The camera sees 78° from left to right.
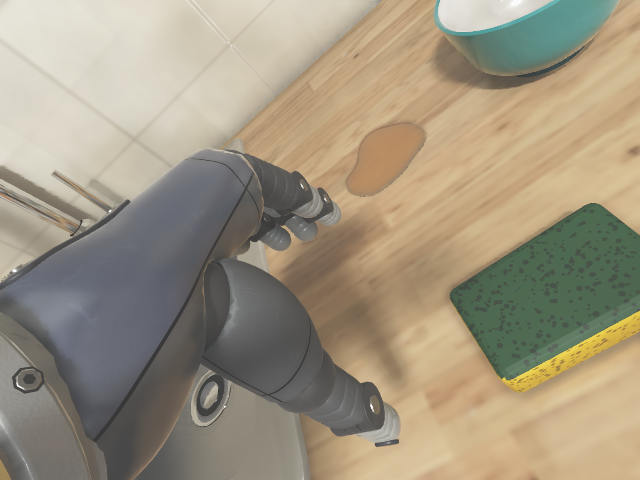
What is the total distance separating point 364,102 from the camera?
0.452m

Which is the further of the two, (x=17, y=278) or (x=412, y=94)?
(x=412, y=94)

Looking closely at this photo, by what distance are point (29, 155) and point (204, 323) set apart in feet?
2.123

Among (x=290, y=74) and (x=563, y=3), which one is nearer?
(x=563, y=3)

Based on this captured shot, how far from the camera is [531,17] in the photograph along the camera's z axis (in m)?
0.251

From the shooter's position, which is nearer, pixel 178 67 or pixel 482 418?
pixel 482 418

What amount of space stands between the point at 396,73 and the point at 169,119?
346 mm

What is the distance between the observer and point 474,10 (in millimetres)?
347

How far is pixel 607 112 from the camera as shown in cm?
26.6

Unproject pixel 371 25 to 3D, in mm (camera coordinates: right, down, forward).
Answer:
(70, -291, 538)

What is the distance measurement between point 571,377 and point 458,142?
20.0cm

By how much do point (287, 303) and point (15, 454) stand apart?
64mm

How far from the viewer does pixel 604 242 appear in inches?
7.80

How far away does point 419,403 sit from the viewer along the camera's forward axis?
24.4 centimetres

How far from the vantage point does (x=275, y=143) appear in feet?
1.751

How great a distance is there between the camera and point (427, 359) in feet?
0.836

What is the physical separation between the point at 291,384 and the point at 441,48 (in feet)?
1.344

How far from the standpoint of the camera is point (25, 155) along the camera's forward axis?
22.79 inches

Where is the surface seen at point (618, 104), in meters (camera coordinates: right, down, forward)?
(0.198, -0.090, 0.264)

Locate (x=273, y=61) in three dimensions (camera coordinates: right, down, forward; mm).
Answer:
(-67, -259, 576)

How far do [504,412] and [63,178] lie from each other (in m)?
0.585

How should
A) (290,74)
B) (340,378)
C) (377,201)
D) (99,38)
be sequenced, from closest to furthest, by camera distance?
1. (340,378)
2. (377,201)
3. (99,38)
4. (290,74)

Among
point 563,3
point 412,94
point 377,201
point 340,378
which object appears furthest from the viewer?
point 412,94
